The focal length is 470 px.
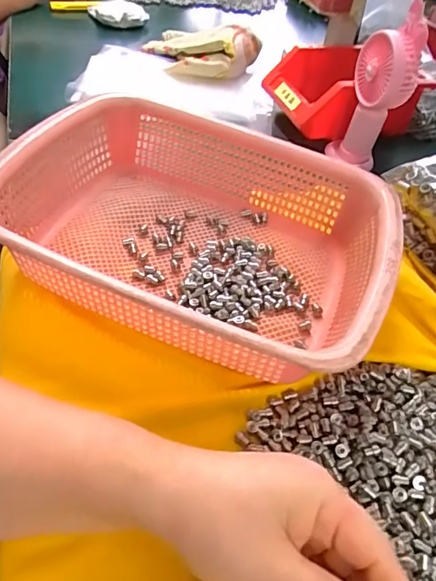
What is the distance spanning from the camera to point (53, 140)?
0.384 meters

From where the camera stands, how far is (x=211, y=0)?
965 millimetres

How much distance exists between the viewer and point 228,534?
0.195m

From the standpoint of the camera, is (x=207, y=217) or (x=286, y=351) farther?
(x=207, y=217)

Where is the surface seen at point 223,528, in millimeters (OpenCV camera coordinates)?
(2, 99, 196)

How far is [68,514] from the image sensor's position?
22.6 cm

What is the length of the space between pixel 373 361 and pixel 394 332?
0.106 feet

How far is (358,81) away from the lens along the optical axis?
1.719 ft

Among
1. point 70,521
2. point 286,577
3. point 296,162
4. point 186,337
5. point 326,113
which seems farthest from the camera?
point 326,113

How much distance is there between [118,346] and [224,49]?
1.520 ft

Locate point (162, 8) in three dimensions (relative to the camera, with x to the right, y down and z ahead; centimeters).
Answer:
(-11.3, -57.0, 92.2)

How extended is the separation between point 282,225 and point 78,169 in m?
0.198

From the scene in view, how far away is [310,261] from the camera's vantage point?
1.375 ft

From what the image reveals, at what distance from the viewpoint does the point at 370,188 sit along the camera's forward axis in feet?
1.288

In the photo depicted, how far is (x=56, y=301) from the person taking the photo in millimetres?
350

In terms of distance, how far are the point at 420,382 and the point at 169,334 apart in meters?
0.194

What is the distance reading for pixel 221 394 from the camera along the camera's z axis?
32.3cm

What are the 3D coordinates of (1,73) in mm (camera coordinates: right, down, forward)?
(-481, -483, 1010)

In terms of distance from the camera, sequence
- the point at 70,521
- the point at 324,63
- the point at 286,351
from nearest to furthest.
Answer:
the point at 70,521 < the point at 286,351 < the point at 324,63

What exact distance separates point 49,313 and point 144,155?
7.81 inches

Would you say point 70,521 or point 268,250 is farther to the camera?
point 268,250

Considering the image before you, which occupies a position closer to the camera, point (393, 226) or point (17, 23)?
point (393, 226)

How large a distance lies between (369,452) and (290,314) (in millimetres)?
116
